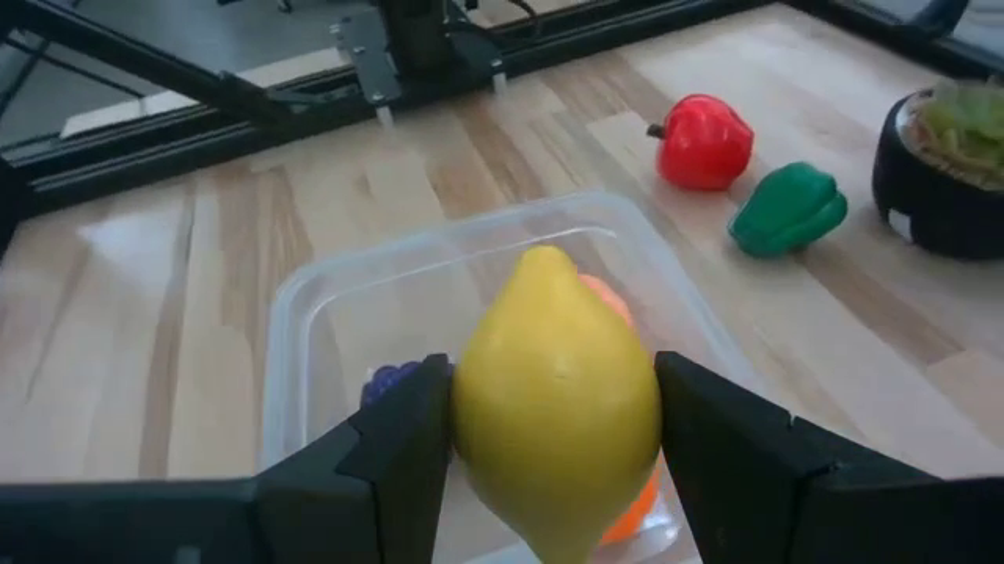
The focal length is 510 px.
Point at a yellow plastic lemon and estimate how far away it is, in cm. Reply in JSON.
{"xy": [556, 386], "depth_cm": 8.7}
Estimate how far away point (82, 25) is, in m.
0.339
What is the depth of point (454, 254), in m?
0.241
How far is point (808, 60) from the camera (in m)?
0.432
